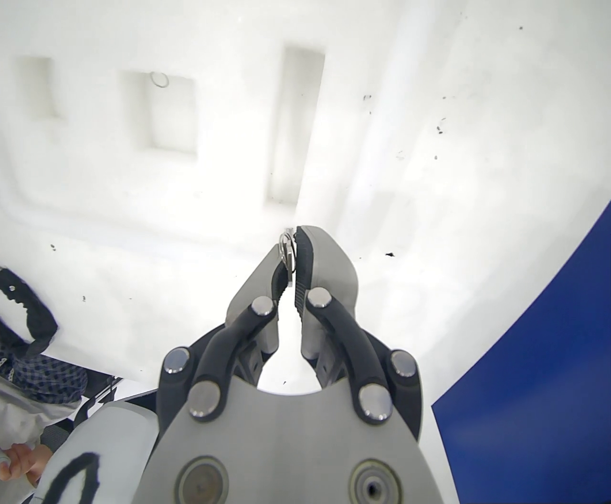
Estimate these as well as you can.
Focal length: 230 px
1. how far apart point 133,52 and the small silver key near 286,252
approx. 0.142 meters
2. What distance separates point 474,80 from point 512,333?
approx. 0.259 meters
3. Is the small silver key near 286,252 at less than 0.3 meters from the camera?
yes
